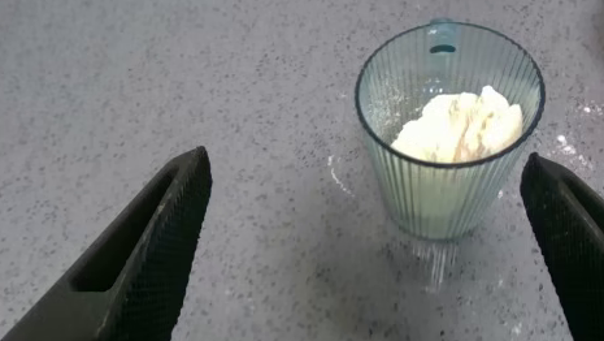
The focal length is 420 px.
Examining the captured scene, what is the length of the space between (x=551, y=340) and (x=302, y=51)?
28.8cm

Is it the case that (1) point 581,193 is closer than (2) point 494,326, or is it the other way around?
(1) point 581,193

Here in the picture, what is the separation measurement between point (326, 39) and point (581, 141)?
0.720ft

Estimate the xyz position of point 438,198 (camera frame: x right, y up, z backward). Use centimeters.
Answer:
(6.6, -1.3, -19.7)

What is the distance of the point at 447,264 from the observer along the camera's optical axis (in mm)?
254

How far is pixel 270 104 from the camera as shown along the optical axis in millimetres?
353

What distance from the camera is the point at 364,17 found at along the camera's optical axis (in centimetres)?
38.0

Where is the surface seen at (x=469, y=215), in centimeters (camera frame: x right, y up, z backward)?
(9.0, -2.4, -21.8)

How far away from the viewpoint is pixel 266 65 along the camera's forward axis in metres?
0.377

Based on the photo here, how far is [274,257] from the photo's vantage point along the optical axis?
0.932 ft

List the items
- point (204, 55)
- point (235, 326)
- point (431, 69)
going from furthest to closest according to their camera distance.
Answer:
point (204, 55)
point (235, 326)
point (431, 69)

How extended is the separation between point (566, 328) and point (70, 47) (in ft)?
1.644

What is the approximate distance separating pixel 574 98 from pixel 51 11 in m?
0.540

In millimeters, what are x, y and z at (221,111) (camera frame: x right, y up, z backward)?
(-67, 50, -362)

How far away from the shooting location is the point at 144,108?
38.4 centimetres

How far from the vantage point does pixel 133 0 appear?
0.472 meters

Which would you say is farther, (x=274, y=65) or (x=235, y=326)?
(x=274, y=65)

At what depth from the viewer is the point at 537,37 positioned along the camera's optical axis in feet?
1.070

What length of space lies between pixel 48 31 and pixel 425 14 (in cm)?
40.1

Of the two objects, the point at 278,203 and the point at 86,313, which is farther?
the point at 278,203

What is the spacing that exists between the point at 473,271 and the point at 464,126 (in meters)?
0.091

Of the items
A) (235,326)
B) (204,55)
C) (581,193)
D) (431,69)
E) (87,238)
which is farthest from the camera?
(204,55)

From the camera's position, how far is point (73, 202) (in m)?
0.348
